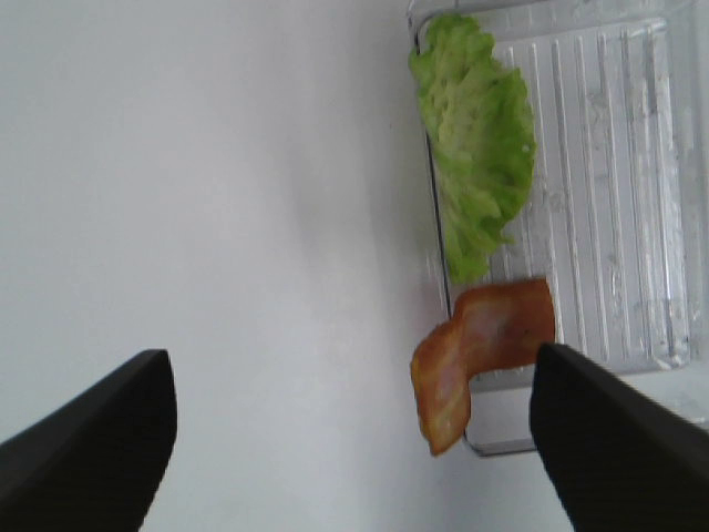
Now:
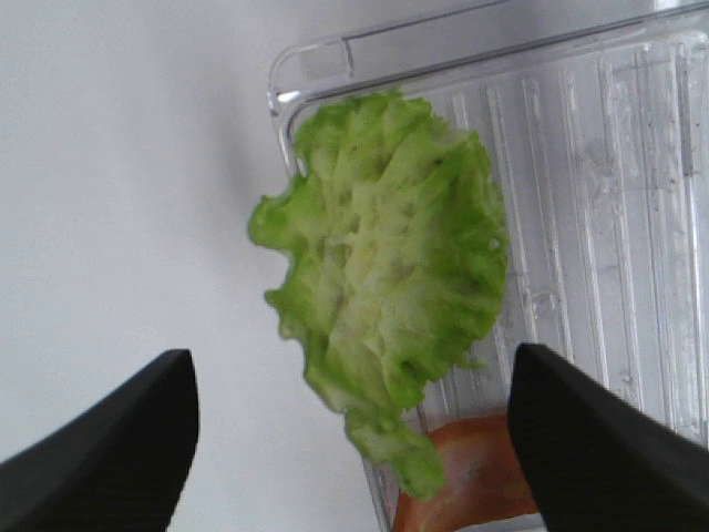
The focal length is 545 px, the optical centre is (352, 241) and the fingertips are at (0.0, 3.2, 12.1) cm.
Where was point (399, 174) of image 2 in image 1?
[471, 85]
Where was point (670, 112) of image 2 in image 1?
[642, 70]
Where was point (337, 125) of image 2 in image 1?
[446, 33]
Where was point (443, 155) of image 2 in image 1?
[498, 79]
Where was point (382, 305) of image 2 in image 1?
[451, 178]
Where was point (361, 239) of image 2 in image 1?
[447, 118]
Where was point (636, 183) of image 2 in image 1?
[620, 116]
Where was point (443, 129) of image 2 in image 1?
[498, 66]
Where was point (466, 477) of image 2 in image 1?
[495, 331]
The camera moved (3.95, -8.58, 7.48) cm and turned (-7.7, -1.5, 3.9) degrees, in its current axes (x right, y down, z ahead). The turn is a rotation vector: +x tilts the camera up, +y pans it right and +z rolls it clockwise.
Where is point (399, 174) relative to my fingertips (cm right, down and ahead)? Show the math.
Match in image 1: (471, 85)
Lens distortion: small
Corrected for the turn = (471, 85) rotated by (7.7, 1.5, -3.9) degrees = (478, -8)
Shift in y = -8 - 174 = -182 px
Pixels from centre = -8 - 241 = -249 px
Depth = (focal length * move down - pixels from centre * move ahead) / shift = (545 * (-8.58) - (-249) * 7.48) / (-182) = (-4676.1 - (-1862.52)) / (-182) = -2813.58 / (-182) = 15.5 cm
Right of the camera = (x - centre x) * depth / focal length = (399 - 352) * 15.5 / 545 = 1.3 cm
Down from the camera = (y - centre y) * depth / focal length = (174 - 241) * 15.5 / 545 = -1.9 cm
From the fingertips = (right, down, depth) - fingertips = (1.3, -1.9, 15.5) - (0.0, 3.2, 12.1) = (1.3, -5.1, 3.4) cm
Between the fingers? no
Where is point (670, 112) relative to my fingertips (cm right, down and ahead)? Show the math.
Match in image 1: (642, 70)
Lens distortion: small
Corrected for the turn = (642, 70) rotated by (7.7, 1.5, -3.9) degrees = (662, -40)
Shift in y = -40 - 112 = -152 px
Pixels from centre = -40 - 241 = -281 px
Depth = (focal length * move down - pixels from centre * move ahead) / shift = (545 * (-8.58) - (-281) * 7.48) / (-152) = (-4676.1 - (-2101.88)) / (-152) = -2574.22 / (-152) = 16.9 cm
Right of the camera = (x - centre x) * depth / focal length = (670 - 352) * 16.9 / 545 = 9.9 cm
Down from the camera = (y - centre y) * depth / focal length = (112 - 241) * 16.9 / 545 = -4.0 cm
From the fingertips = (right, down, depth) - fingertips = (9.9, -4.0, 16.9) - (0.0, 3.2, 12.1) = (9.9, -7.2, 4.8) cm
Between the fingers? no
